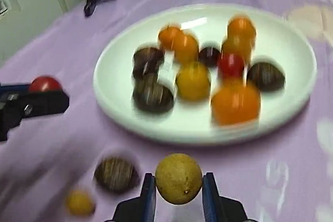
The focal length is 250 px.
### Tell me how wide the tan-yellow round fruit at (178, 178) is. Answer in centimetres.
2.3

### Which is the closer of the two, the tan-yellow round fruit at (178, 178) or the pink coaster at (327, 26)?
tan-yellow round fruit

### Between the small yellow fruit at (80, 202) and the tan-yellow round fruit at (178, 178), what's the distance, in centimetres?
10.9

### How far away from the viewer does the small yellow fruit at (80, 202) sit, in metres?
0.177

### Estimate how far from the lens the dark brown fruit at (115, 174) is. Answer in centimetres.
18.9

